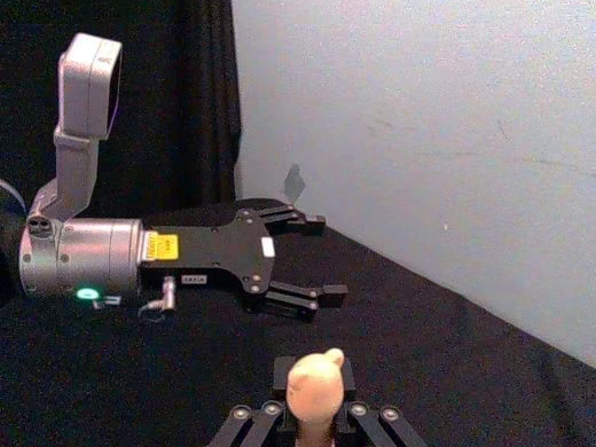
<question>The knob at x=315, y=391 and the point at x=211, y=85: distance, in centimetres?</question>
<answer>85.5 centimeters</answer>
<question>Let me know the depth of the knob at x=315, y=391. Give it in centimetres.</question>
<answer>12.9 centimeters</answer>
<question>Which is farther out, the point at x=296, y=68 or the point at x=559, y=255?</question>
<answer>The point at x=296, y=68</answer>
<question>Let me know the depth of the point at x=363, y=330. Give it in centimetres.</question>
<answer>47.7 centimeters</answer>
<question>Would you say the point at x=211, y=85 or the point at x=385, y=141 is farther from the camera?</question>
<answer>The point at x=211, y=85</answer>
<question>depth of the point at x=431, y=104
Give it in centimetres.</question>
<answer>53.5 centimeters</answer>
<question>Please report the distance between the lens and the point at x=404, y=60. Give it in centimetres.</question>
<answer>55.7 centimeters</answer>
